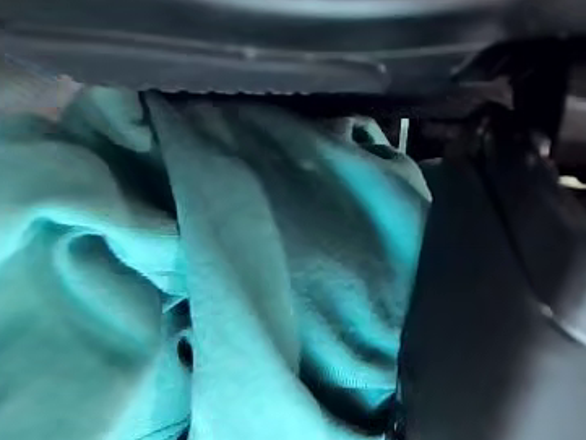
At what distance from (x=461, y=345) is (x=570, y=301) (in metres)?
0.02

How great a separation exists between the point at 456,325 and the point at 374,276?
0.02 metres

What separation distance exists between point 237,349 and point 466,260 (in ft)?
0.12

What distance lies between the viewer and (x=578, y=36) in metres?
0.05

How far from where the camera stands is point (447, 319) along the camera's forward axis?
0.06 meters

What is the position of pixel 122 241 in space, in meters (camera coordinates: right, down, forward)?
(-0.026, 0.003, 0.078)

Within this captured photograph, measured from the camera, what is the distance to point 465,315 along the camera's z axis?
0.06 meters

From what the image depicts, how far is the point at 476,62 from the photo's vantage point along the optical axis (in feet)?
0.18

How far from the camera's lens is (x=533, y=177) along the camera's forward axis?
0.05 metres

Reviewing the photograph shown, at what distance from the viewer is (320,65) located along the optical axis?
0.06 meters

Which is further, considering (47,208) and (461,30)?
(47,208)

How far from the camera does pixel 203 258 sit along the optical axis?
0.247 feet

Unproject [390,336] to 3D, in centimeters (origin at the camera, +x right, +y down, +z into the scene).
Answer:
(1.6, 2.0, 8.0)

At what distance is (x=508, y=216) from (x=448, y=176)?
0.051 feet

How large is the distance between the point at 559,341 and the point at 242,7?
46mm

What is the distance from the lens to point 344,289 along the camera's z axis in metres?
0.08

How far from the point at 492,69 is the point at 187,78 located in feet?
0.12

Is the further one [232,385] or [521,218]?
[232,385]

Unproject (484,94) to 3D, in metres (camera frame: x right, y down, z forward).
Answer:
(0.025, -0.016, 0.061)

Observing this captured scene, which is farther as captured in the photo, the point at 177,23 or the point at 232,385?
the point at 232,385

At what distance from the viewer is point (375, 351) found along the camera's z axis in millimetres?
83
